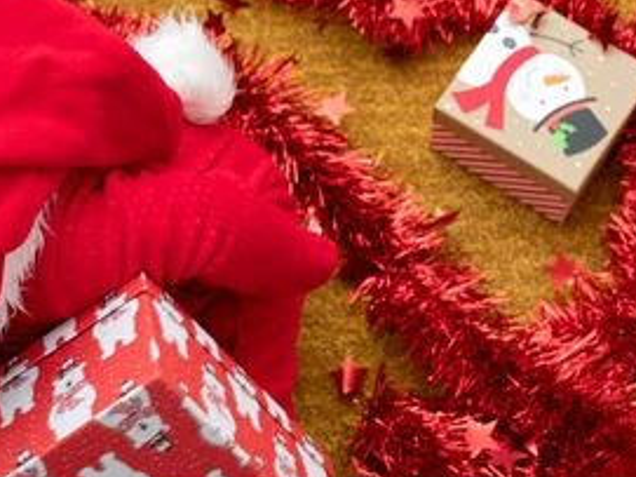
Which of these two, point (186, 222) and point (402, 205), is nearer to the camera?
point (186, 222)

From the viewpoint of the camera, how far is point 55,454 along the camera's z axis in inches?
33.7

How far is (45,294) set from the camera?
939 mm

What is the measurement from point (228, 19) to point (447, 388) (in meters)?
0.44

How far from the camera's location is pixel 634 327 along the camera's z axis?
1.22 m

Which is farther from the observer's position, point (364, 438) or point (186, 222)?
point (364, 438)

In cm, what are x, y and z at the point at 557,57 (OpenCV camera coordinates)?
(22, -17, 127)

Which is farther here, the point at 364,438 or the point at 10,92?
the point at 364,438

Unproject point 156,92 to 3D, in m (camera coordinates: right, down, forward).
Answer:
(-0.11, -0.10, 0.91)

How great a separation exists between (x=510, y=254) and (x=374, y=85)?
0.22 meters

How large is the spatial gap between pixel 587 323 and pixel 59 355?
1.70ft

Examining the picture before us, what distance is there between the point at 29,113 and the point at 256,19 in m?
0.55

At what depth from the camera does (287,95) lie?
50.5 inches

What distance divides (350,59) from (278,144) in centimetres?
15

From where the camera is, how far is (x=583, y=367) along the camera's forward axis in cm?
120

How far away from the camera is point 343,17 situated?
1362 mm

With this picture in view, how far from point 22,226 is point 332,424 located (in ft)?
1.53

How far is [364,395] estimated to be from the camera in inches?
48.9

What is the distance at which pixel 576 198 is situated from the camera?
127 cm

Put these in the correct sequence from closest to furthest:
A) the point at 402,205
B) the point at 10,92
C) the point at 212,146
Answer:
the point at 10,92, the point at 212,146, the point at 402,205

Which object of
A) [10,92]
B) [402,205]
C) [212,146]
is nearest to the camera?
[10,92]

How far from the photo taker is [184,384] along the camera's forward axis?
86cm

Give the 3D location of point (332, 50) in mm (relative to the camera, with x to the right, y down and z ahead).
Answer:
(14, -188, 1359)
